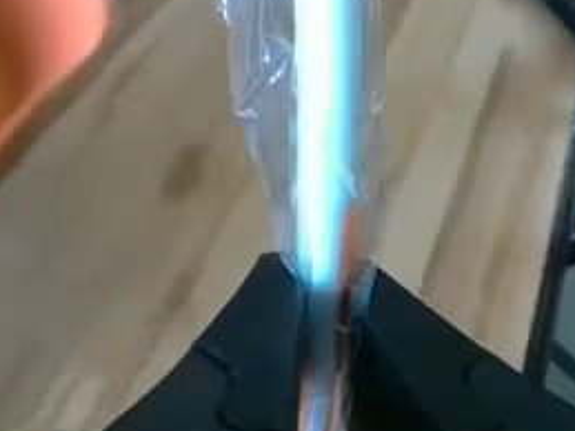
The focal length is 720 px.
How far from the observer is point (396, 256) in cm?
43.9

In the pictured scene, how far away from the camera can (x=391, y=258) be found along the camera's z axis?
0.436m

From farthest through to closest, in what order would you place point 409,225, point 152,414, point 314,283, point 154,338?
1. point 409,225
2. point 154,338
3. point 314,283
4. point 152,414

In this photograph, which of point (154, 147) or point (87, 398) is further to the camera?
point (154, 147)

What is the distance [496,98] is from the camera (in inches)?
22.34

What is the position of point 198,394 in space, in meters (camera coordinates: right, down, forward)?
(-0.008, 0.016, 0.066)

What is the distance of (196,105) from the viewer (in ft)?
1.254

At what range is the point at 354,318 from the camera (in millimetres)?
87

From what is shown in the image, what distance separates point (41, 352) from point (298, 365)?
24.2 cm

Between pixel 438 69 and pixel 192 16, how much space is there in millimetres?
210

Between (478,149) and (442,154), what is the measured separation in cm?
4.3

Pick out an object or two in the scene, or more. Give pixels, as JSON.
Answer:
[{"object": "wrapped toothbrush", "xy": [316, 36]}]

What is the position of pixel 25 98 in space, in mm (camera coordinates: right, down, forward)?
(-111, -49, 296)

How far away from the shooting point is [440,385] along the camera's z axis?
0.069m

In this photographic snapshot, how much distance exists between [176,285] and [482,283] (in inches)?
8.93

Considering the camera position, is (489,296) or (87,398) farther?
(489,296)

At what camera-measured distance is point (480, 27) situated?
58.9cm

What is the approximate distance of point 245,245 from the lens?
0.372m
